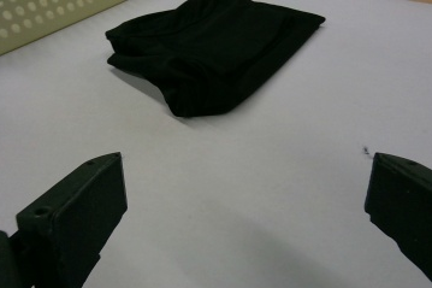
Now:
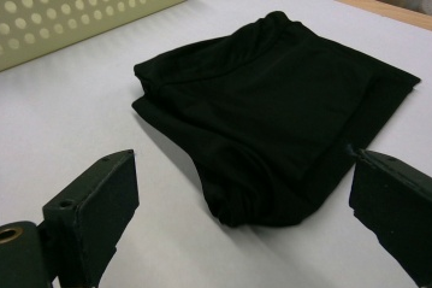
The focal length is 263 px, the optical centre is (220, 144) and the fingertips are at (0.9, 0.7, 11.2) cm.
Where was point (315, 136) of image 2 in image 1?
[243, 56]
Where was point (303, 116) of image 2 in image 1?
[235, 46]
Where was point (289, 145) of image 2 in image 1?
[222, 61]
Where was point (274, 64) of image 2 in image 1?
[214, 21]
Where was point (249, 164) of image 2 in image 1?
[191, 68]
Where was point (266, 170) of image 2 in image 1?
[202, 68]
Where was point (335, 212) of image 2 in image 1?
[260, 101]
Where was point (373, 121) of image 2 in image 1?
[288, 46]
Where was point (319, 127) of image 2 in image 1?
[246, 51]
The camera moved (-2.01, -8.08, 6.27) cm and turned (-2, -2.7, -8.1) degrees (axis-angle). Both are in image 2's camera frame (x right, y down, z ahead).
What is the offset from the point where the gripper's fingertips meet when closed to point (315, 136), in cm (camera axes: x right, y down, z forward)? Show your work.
Same point in image 1: (243, 56)
Lens distortion: small
With the camera's turn undone = (243, 56) rotated by (2, 2.7, 8.1) degrees = (269, 50)
Parallax in y = 50 - 136 = -86 px
Pixels from centre = 50 - 144 = -94 px
Depth = (focal length * move down - pixels from centre * move ahead) / parallax = (263 * (-8.08) - (-94) * 6.27) / (-86) = (-2125.04 - (-589.38)) / (-86) = -1535.66 / (-86) = 17.9 cm
Right of the camera = (x - centre x) * depth / focal length = (315 - 220) * 17.9 / 263 = 6.5 cm
Down from the camera = (y - centre y) * depth / focal length = (136 - 144) * 17.9 / 263 = -0.5 cm
From the fingertips = (right, down, depth) - fingertips = (6.5, -0.5, 17.9) - (0.9, 0.7, 11.2) = (5.6, -1.2, 6.7) cm
Between the fingers? no
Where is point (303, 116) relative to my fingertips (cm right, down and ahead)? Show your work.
Same point in image 1: (235, 46)
Lens distortion: small
With the camera's turn undone = (235, 46) rotated by (2, 2.7, 8.1) degrees = (262, 39)
Parallax in y = 39 - 116 = -77 px
Pixels from centre = 39 - 144 = -105 px
Depth = (focal length * move down - pixels from centre * move ahead) / parallax = (263 * (-8.08) - (-105) * 6.27) / (-77) = (-2125.04 - (-658.35)) / (-77) = -1466.69 / (-77) = 19.0 cm
Right of the camera = (x - centre x) * depth / focal length = (303 - 220) * 19.0 / 263 = 6.0 cm
Down from the camera = (y - centre y) * depth / focal length = (116 - 144) * 19.0 / 263 = -2.0 cm
From the fingertips = (right, down, depth) - fingertips = (6.0, -2.0, 19.0) - (0.9, 0.7, 11.2) = (5.1, -2.7, 7.8) cm
Between the fingers? no
